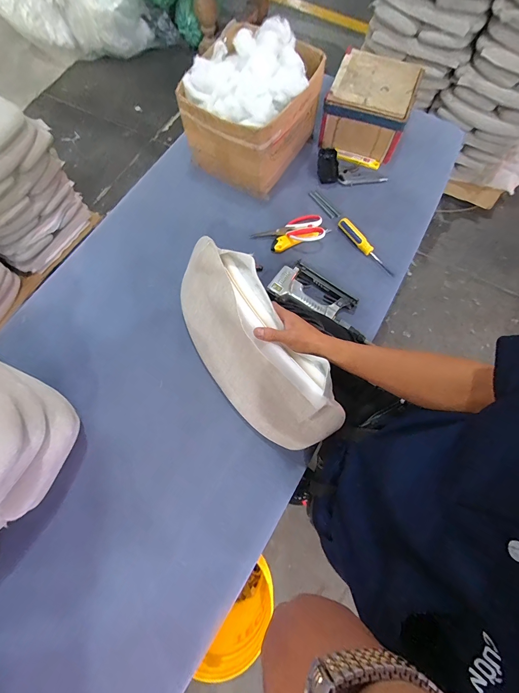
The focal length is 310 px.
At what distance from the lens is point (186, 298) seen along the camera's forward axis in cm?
67.3

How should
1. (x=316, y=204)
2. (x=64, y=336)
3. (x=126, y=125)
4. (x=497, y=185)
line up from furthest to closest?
(x=126, y=125) > (x=497, y=185) > (x=316, y=204) > (x=64, y=336)

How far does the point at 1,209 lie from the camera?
122.1 cm

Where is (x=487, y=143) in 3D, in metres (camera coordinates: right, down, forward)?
(1.071, -0.950, 1.434)

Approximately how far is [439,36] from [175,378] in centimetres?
171.6

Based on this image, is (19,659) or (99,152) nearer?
(19,659)

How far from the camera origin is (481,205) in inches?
66.48

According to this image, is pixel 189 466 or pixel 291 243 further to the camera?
pixel 291 243

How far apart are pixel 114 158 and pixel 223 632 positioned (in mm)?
2574

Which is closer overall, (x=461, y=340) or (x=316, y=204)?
(x=316, y=204)

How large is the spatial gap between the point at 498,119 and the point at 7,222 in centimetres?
213.3

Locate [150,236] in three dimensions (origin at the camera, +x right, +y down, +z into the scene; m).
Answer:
(-0.293, -0.296, 0.825)

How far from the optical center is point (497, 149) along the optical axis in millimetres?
1447

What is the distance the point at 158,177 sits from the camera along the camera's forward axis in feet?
2.708

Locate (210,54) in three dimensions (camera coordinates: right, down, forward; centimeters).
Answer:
(-12.3, -73.2, 76.7)

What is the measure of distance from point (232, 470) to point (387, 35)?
1.826 metres

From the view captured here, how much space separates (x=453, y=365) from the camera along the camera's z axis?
41.7 centimetres

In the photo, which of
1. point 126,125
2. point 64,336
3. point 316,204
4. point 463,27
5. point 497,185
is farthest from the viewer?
point 126,125

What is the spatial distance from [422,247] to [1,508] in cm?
192.6

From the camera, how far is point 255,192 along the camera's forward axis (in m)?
0.828

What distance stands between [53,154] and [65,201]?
0.681 ft

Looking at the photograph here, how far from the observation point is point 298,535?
1232 mm

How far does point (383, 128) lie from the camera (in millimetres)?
794
